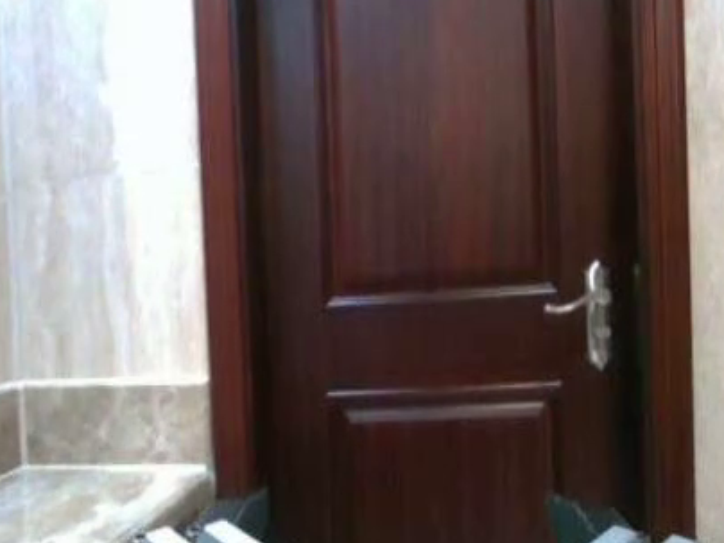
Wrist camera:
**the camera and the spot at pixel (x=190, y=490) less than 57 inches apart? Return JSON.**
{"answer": true}

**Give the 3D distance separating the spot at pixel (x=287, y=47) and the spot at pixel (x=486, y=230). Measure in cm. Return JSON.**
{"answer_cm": 46.6}

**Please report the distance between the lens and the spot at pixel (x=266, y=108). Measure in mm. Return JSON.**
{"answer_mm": 1148}

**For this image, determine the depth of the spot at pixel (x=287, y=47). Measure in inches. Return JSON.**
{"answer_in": 45.3}

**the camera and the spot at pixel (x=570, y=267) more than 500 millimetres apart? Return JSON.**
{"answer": true}

